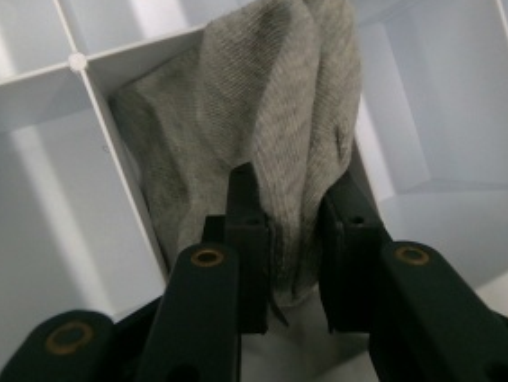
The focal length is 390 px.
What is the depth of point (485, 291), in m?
0.09
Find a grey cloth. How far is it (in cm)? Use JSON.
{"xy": [206, 100], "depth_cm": 8.6}
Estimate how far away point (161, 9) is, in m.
0.14
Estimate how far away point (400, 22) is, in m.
0.15
